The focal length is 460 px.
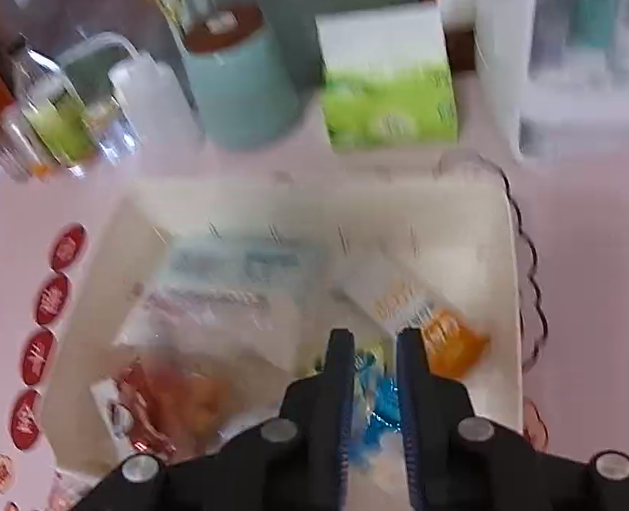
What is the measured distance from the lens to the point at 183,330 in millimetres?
314

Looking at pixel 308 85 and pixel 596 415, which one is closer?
pixel 596 415

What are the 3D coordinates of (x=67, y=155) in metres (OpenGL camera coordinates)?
(-0.324, 0.121, -0.514)

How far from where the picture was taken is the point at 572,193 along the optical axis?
1.212 feet

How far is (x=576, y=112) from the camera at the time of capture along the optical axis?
308 millimetres

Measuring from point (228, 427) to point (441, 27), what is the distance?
0.40m

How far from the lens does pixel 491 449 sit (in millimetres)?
70

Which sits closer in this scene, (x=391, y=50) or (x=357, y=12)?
(x=391, y=50)

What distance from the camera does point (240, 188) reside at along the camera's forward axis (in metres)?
0.35

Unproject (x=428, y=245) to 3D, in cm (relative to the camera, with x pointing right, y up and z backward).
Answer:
(9.3, 0.7, -35.9)

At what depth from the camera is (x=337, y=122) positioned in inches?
16.55

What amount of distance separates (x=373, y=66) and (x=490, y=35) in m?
0.12

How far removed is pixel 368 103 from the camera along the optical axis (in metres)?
0.41

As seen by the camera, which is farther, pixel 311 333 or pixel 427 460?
pixel 311 333

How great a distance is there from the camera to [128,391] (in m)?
0.30

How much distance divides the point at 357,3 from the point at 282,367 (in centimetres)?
40.7

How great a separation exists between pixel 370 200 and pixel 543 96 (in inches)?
6.39
